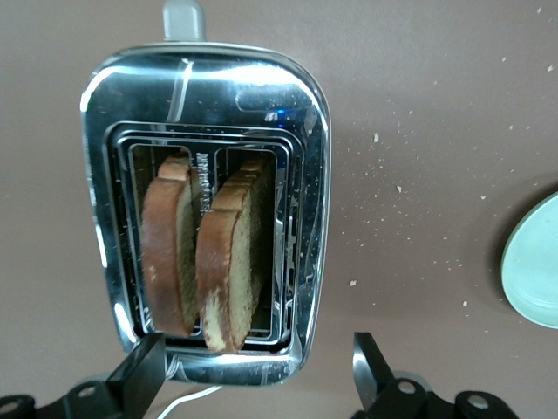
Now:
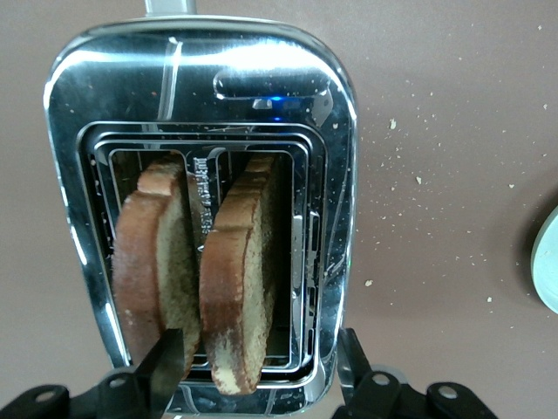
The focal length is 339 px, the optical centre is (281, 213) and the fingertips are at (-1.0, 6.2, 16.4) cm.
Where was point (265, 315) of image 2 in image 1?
[252, 293]
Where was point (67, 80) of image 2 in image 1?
[102, 88]
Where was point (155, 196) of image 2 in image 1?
[174, 180]
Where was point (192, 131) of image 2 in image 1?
[197, 131]
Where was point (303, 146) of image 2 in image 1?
[285, 147]
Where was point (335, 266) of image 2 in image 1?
[309, 248]
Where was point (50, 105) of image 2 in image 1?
[87, 107]
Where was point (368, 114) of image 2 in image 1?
[354, 128]
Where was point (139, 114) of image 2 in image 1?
[156, 116]
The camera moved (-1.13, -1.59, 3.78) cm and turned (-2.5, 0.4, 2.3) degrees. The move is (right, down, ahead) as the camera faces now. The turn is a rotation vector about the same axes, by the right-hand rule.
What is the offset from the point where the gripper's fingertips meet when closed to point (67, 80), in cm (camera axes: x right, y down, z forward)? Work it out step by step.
Match in image 1: (102, 88)
Lens distortion: small
With the camera's turn undone = (102, 88) rotated by (2.5, -0.4, -2.3) degrees = (91, 78)
Parallax in x = 91 - 67 = 24 px
Pixels from centre = 91 - 281 = -190 px
Depth = (focal length * move right - pixels from centre * move ahead) / parallax = (339 * (-1.13) - (-190) * 3.78) / 24 = (-383.07 - (-718.2)) / 24 = 335.13 / 24 = 14.0 cm
Right of the camera: about -9.0 cm
Down from the camera: about -5.5 cm
From the fingertips = (right, down, depth) - fingertips = (-9.0, -5.5, 14.0) - (-1.0, 6.2, 16.4) = (-8.0, -11.7, -2.4) cm
If I closed now, would that point be between the fingertips? no
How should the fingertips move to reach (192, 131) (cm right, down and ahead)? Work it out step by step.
Match in image 1: (197, 131)
Lens distortion: small
With the camera's turn undone = (197, 131) rotated by (2.5, -0.4, -2.3) degrees = (190, 119)
Parallax in y = 119 - 131 = -12 px
Pixels from centre = 119 - 213 = -94 px
Depth = (focal length * move down - pixels from centre * move ahead) / parallax = (339 * (-1.59) - (-94) * 3.78) / (-12) = (-539.01 - (-355.32)) / (-12) = -183.69 / (-12) = 15.3 cm
Right of the camera = (x - centre x) * depth / focal length = (192 - 281) * 15.3 / 339 = -4.0 cm
Down from the camera = (y - centre y) * depth / focal length = (131 - 213) * 15.3 / 339 = -3.7 cm
From the fingertips = (right, down, depth) - fingertips = (-4.0, -3.7, 15.3) - (-1.0, 6.2, 16.4) = (-3.0, -9.9, -1.1) cm
If I closed now, would that point be between the fingertips? no
